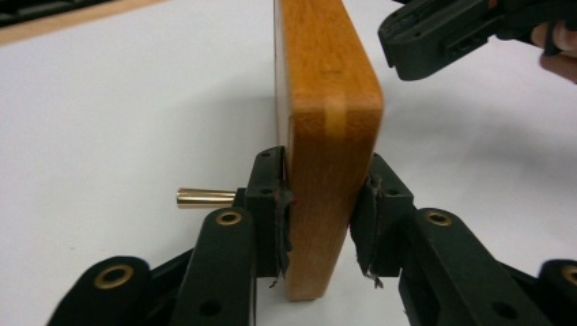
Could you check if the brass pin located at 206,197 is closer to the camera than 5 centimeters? No
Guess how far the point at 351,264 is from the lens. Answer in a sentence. The distance from the camera to the point at 351,264 comes out to 16.3 centimeters.
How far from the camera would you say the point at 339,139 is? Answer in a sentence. The picture puts the point at 339,139 at a depth of 6.7 centimeters.
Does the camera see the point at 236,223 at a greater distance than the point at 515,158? No
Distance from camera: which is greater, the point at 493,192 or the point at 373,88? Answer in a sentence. Ranking the point at 493,192 and the point at 373,88 by depth, the farther comes out as the point at 493,192.
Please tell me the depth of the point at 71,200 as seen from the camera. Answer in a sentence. The depth of the point at 71,200 is 17.8 centimeters.
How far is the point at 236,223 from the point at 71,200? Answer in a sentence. In the real scene, the point at 236,223 and the point at 71,200 are separated by 16.2 centimeters, point to point.
